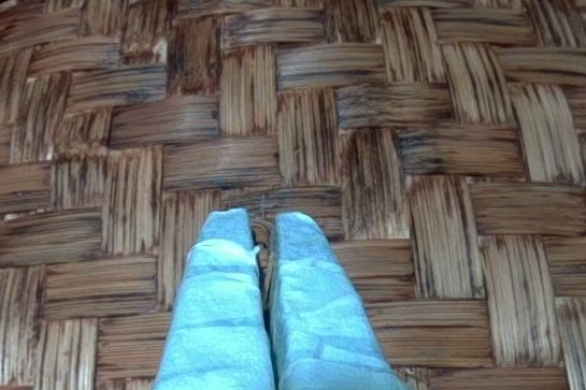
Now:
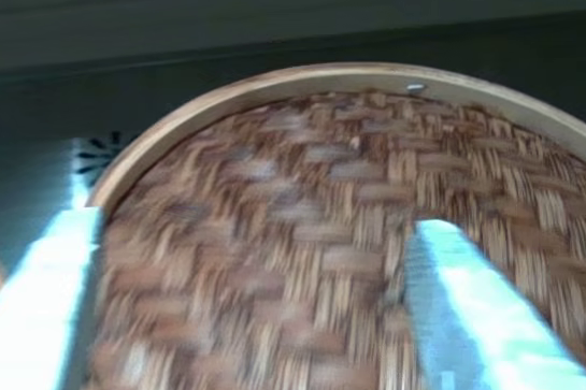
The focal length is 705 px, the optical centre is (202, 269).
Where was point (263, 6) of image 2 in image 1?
out of view
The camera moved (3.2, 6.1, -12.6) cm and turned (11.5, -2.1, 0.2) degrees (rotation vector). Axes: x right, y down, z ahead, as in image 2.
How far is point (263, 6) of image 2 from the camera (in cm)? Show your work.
In image 1: out of view, so can't triangulate
Depth ≈ 62.3 cm
